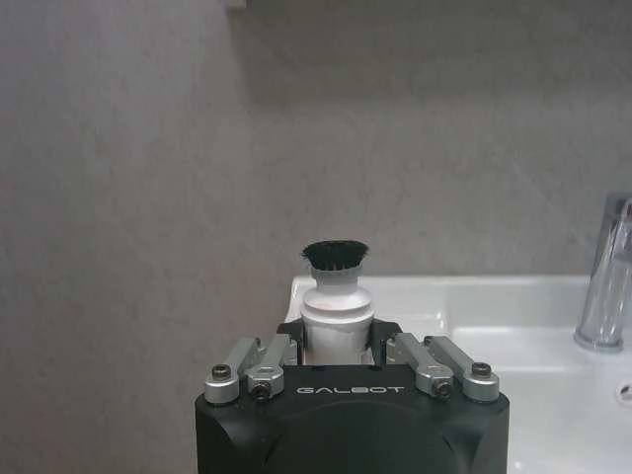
**Question:** What's the camera's distance to point (x=551, y=29) in centimeters?
**Answer:** 44.8

**Question:** In terms of depth, which comes first from the camera: point (x=162, y=393) or point (x=547, y=105)?
**Answer:** point (x=547, y=105)

**Question:** How far apart are point (x=144, y=164) and point (x=481, y=217) in real space, point to point in centimeters?
**Answer:** 45.3

**Question:** What's the z-distance of point (x=144, y=164) from the camera in centimeters?
**Answer:** 52.2

**Question:** From where this photo was taken, how far away is point (x=474, y=233) in centimeters?
**Answer:** 51.5

**Question:** How far does the camera sit from point (x=481, y=217) in centimeters?
**Answer:** 50.9

